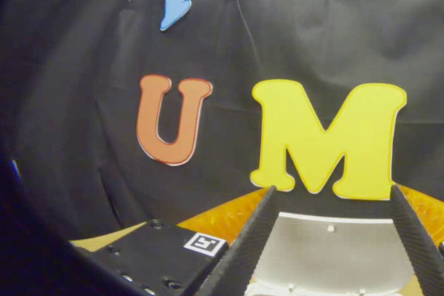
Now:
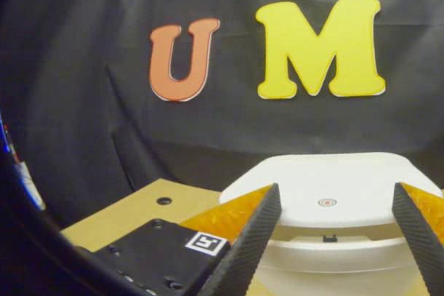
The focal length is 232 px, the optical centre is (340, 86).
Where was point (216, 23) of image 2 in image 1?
[208, 88]
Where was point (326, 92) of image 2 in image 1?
[329, 192]
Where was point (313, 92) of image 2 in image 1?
[313, 190]
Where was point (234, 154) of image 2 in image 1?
hidden
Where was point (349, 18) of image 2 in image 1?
[366, 114]
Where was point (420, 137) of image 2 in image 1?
hidden
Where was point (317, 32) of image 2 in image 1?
[325, 125]
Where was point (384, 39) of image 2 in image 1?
[405, 138]
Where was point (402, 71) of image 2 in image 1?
[422, 176]
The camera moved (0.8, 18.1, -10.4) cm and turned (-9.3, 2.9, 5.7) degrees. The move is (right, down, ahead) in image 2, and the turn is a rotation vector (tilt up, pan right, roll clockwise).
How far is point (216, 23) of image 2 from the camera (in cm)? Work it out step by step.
In image 1: (208, 88)
Lens distortion: too large to triangulate
Depth ≈ 64.2 cm
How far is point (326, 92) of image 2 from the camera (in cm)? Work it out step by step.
In image 1: (329, 192)
Lens distortion: too large to triangulate
Depth ≈ 62.6 cm
